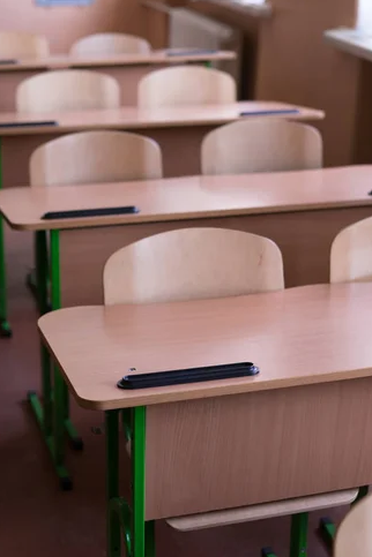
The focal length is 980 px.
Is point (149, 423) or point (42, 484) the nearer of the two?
point (149, 423)

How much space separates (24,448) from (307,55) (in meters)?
3.01

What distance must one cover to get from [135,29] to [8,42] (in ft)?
7.41

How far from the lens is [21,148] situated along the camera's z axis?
413cm

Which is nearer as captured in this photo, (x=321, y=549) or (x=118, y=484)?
(x=118, y=484)

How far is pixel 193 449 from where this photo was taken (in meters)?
1.98

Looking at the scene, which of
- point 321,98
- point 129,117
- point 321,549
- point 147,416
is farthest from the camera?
point 321,98

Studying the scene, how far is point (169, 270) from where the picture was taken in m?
2.38

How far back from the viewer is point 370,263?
8.36 feet

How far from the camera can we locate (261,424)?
2.02 metres

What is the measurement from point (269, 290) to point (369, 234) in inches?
12.4

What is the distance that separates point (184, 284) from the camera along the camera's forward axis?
7.87 ft

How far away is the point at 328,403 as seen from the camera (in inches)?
81.0

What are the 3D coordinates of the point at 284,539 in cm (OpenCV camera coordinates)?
(27, 71, 268)

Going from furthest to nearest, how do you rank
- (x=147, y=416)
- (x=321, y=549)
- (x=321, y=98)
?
(x=321, y=98) > (x=321, y=549) > (x=147, y=416)

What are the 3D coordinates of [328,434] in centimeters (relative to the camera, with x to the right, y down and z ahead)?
(30, 33, 207)

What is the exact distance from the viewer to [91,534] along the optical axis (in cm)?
269

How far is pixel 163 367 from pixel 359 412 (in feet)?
1.45

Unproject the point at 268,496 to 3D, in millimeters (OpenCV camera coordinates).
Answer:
(173, 457, 2060)

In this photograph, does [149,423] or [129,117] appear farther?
[129,117]

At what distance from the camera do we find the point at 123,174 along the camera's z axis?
345 centimetres

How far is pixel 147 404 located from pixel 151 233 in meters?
1.30

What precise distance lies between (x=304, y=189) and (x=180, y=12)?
3.87 meters
